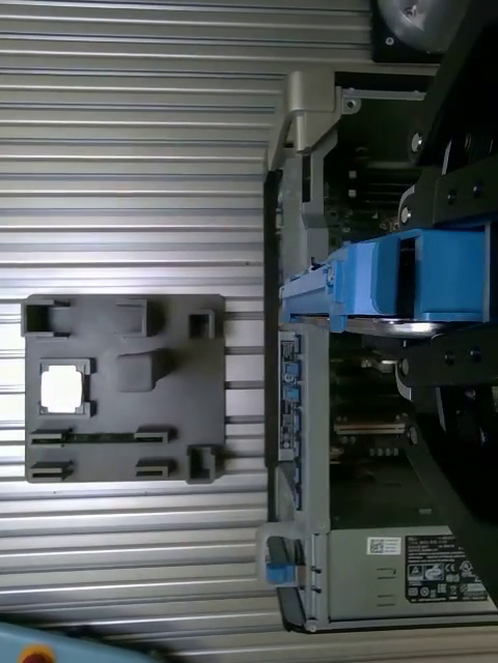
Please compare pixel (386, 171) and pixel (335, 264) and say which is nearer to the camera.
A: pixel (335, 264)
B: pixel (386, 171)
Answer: A
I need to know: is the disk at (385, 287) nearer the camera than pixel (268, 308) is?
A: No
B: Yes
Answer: B
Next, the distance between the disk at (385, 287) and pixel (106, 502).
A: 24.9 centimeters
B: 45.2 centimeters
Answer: B
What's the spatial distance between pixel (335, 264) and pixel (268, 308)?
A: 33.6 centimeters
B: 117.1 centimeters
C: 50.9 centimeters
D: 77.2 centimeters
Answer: A
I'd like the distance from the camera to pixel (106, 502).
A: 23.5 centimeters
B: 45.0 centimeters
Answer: B
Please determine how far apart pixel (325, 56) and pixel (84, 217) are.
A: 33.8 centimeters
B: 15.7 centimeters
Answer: A
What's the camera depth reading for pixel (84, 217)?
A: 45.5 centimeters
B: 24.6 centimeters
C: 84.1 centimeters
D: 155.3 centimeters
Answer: A
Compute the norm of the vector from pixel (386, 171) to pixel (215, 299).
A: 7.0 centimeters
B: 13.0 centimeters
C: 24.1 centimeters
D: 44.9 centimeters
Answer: C
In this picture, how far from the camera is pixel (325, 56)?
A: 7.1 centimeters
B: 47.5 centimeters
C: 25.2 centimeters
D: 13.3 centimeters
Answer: B
